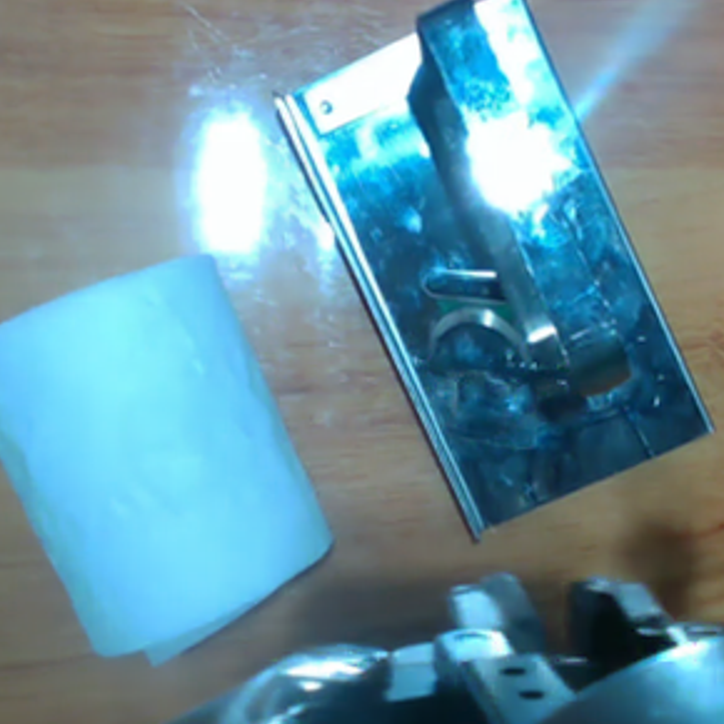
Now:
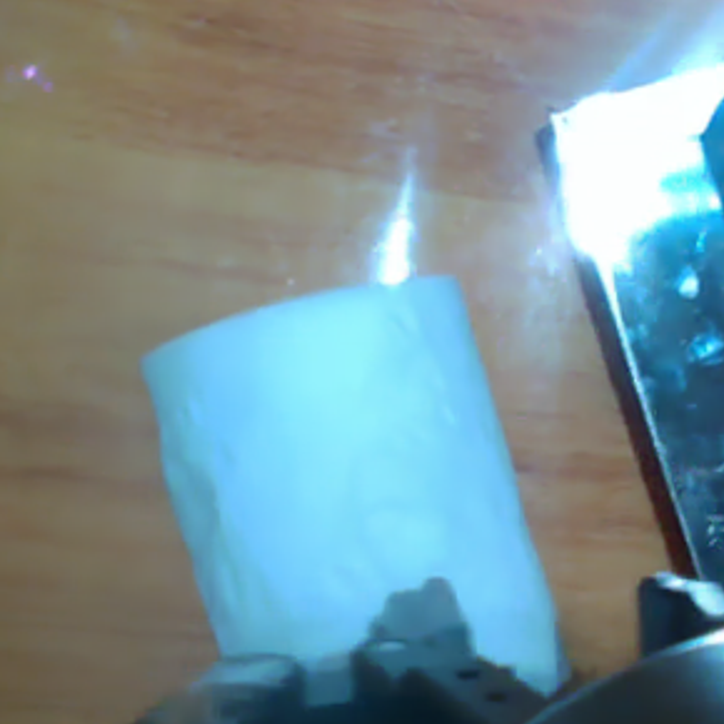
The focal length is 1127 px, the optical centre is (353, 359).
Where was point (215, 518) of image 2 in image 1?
[31, 474]
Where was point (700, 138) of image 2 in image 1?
[407, 99]
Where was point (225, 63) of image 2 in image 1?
[6, 84]
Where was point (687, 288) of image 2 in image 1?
[413, 224]
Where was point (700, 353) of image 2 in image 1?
[429, 276]
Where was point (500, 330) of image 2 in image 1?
[269, 280]
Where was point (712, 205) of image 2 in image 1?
[423, 154]
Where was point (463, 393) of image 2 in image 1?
[212, 349]
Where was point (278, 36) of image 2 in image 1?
[47, 55]
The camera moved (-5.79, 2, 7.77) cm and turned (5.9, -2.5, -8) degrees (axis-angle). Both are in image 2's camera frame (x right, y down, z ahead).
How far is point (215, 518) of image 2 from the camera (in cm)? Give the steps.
Same point in image 1: (31, 474)
Lens distortion: small
Corrected for the turn = (31, 474) rotated by (-5.9, 2.5, 8) degrees = (58, 547)
Shift in x = 58 - 215 = -157 px
Pixels from centre = 58 - 353 = -295 px
Depth = (focal length × move right - pixels from centre × move ahead) / shift = (1127 × (-5.79) - (-295) × 7.77) / (-157) = (-6525.33 - (-2292.15)) / (-157) = -4233.18 / (-157) = 27.0 cm
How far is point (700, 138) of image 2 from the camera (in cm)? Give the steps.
Same point in image 1: (407, 99)
Lens distortion: small
Corrected for the turn = (407, 99) rotated by (-5.9, 2.5, 8) degrees = (482, 231)
Shift in x = 482 - 700 = -218 px
Pixels from centre = 482 - 353 = 129 px
Depth = (focal length × move right - pixels from centre × move ahead) / shift = (1127 × (-5.79) - 129 × 7.77) / (-218) = (-6525.33 - 1002.33) / (-218) = -7527.66 / (-218) = 34.5 cm
